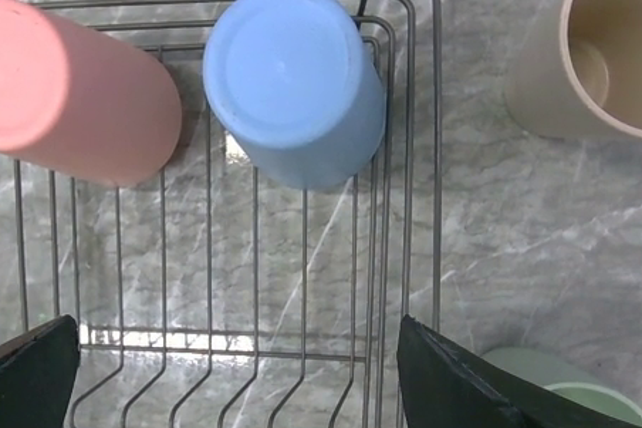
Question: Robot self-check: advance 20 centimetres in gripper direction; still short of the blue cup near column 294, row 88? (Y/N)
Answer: N.

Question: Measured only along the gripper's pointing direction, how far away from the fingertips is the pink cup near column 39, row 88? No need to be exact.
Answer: The pink cup near column 39, row 88 is 11 centimetres ahead.

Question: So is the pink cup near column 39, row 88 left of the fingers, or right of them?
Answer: Left, I think.

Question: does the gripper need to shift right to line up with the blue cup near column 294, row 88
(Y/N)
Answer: Y.

